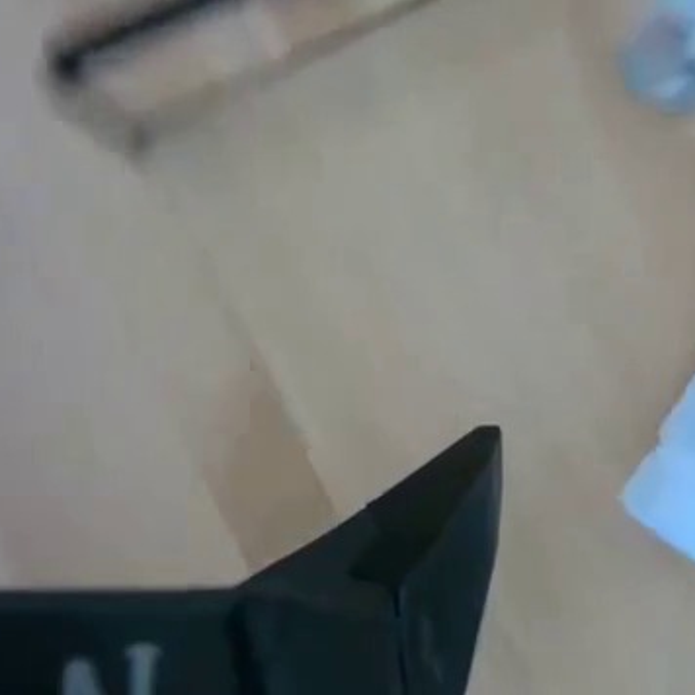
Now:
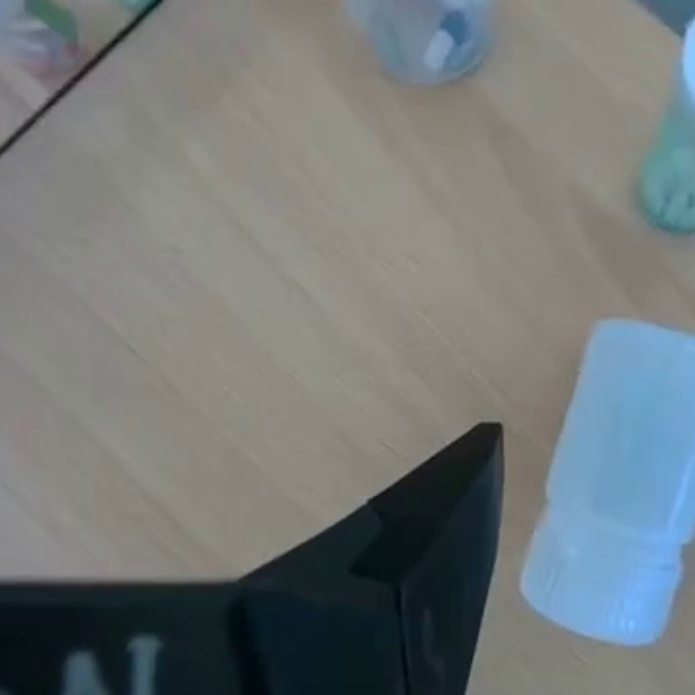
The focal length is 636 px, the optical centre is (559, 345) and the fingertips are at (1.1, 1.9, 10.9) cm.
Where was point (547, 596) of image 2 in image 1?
[645, 506]
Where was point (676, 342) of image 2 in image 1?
out of view
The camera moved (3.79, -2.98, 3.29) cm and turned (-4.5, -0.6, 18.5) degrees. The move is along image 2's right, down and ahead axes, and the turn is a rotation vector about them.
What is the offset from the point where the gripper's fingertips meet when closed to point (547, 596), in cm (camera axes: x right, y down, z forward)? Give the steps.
Match in image 1: (645, 506)
Lens distortion: small
Corrected for the turn = (645, 506) rotated by (4.5, 0.6, -18.5) degrees = (689, 419)
Disparity in y = 419 - 596 = -177 px
Pixels from centre = 419 - 345 = 74 px
Depth = (focal length * move down - pixels from centre * move ahead) / disparity = (636 * (-2.98) - 74 * 3.29) / (-177) = (-1895.28 - 243.46) / (-177) = -2138.74 / (-177) = 12.1 cm
Right of the camera = (x - centre x) * depth / focal length = (547 - 559) * 12.1 / 636 = -0.2 cm
Down from the camera = (y - centre y) * depth / focal length = (596 - 345) * 12.1 / 636 = 4.8 cm
Offset = (right, down, depth) - fingertips = (-0.2, 4.8, 12.1) - (1.1, 1.9, 10.9) = (-1.3, 2.9, 1.2) cm
Between the fingers? no
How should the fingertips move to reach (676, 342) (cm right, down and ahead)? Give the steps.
Match in image 1: out of view, so can't triangulate
Depth by eye ~ 12.9 cm
Right of the camera = (x - centre x) * depth / focal length = (676 - 559) * 12.9 / 636 = 2.4 cm
Down from the camera = (y - centre y) * depth / focal length = (342 - 345) * 12.9 / 636 = -0.1 cm
Offset = (right, down, depth) - fingertips = (2.4, -0.1, 12.9) - (1.1, 1.9, 10.9) = (1.3, -2.0, 2.0) cm
Between the fingers? no
